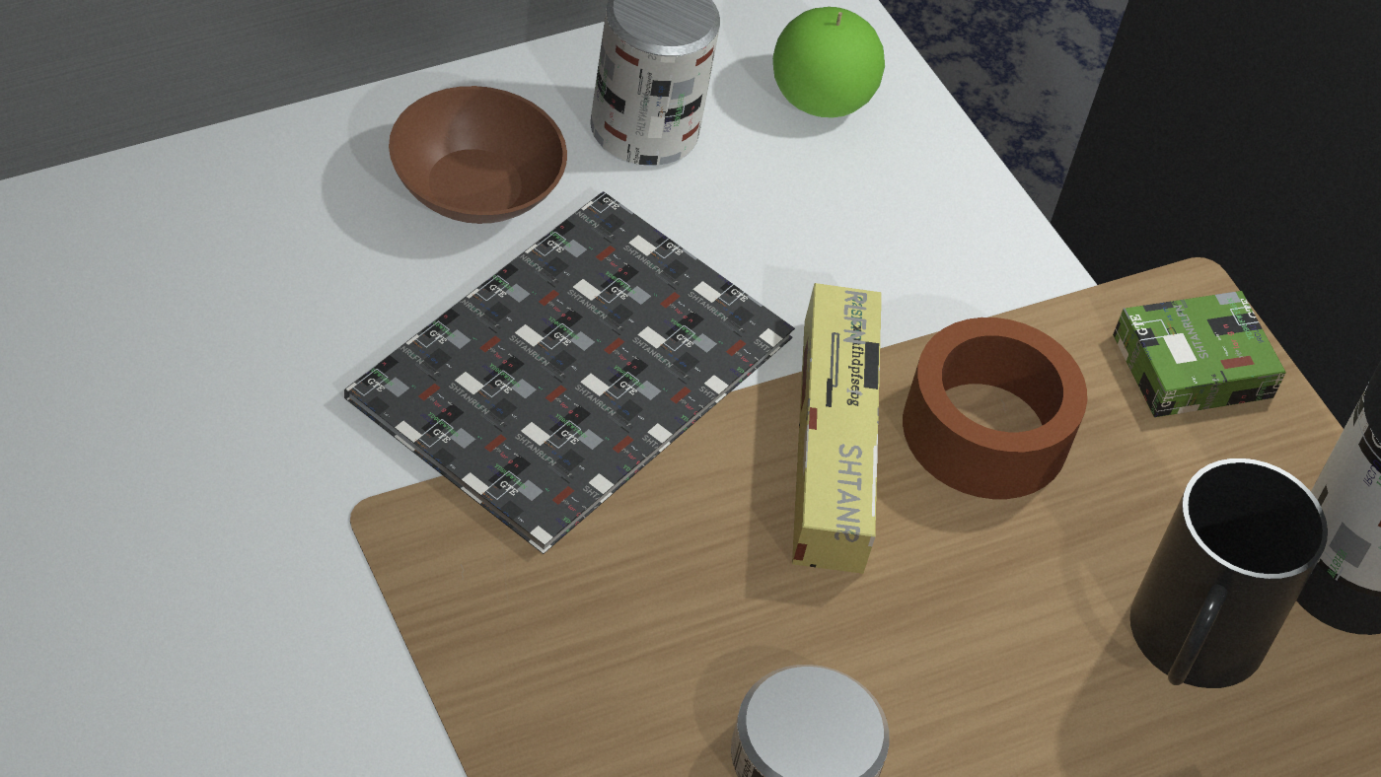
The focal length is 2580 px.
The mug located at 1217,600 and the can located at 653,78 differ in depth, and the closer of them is the mug.
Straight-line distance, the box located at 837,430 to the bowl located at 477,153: 1 foot.
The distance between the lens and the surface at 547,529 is 5 feet.
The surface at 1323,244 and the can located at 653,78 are 2 feet apart.
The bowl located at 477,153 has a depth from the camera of 6 feet.
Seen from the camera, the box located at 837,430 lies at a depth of 5 feet.
